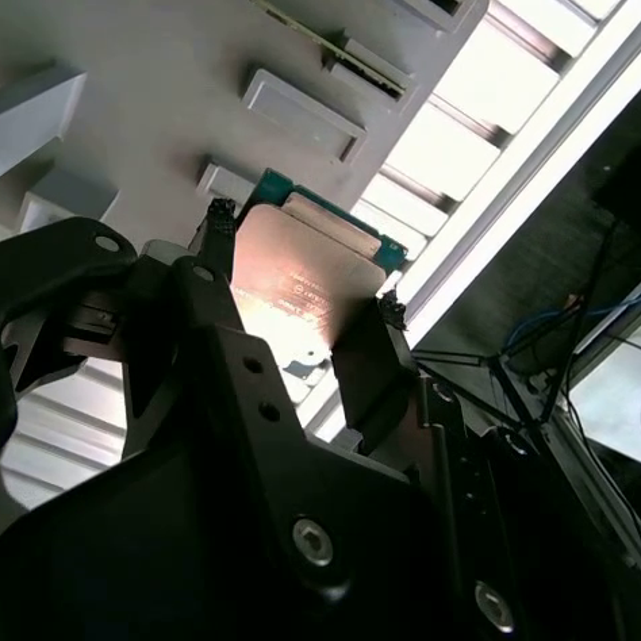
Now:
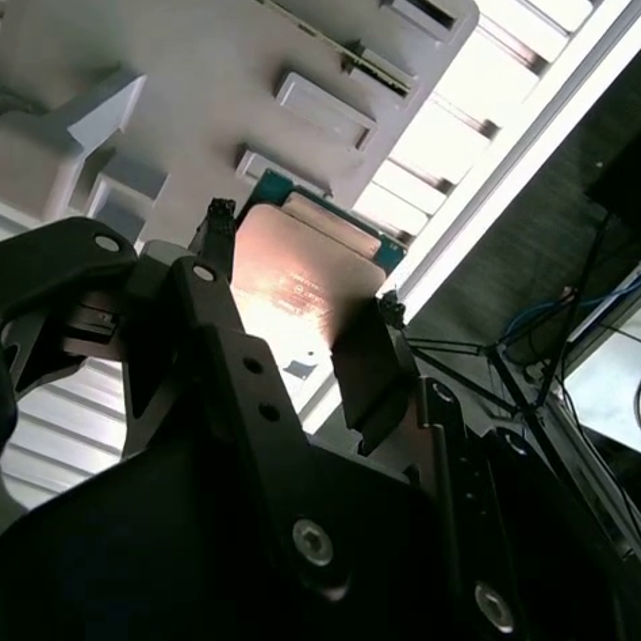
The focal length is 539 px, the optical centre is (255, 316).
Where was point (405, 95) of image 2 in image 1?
[398, 97]
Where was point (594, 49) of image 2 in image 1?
[627, 40]
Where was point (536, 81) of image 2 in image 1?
[556, 80]
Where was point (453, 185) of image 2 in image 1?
[457, 202]
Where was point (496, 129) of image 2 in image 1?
[508, 136]
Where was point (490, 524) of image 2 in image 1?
on the gripper
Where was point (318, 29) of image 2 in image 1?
[291, 15]
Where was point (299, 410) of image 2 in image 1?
hidden
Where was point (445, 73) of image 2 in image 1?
[447, 70]
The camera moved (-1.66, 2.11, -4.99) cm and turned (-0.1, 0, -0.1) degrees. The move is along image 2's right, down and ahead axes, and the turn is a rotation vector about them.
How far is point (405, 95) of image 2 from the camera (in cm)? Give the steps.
Match in image 1: (398, 97)
Lens distortion: small
Without the rotation = (398, 97) rotated by (0.1, 0, 0.1) degrees = (398, 96)
Parallax in x = 398 - 405 = -7 px, too small to triangulate
Estimated depth ≈ 27.3 cm
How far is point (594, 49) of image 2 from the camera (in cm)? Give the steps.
Match in image 1: (627, 40)
Lens distortion: small
Without the rotation = (627, 40) rotated by (0.1, 0, 0.1) degrees = (628, 39)
Parallax in x = 628 - 594 = 34 px
Pixels from centre = 628 - 255 = 373 px
Depth = (focal length · move right - pixels from centre · move ahead) / parallax = (539 · (-1.66) - 373 · (-4.99)) / 34 = (-894.74 - (-1861.27)) / 34 = 966.53 / 34 = 28.4 cm
